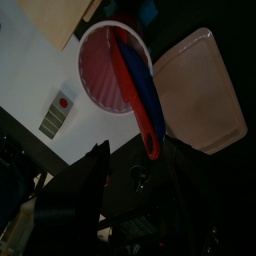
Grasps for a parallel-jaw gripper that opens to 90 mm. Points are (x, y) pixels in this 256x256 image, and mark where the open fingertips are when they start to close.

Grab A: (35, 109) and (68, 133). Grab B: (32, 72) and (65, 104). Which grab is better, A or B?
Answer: A

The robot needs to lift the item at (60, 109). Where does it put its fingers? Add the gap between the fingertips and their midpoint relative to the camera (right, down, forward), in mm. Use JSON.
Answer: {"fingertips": [[46, 103], [68, 123]], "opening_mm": 58, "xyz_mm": [-167, -26, 364]}

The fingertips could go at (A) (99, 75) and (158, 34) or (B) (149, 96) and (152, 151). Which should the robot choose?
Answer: A

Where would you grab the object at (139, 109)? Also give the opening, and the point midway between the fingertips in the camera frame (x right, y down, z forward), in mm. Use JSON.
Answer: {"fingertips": [[124, 120], [177, 133]], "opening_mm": 62, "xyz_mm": [26, -1, 181]}

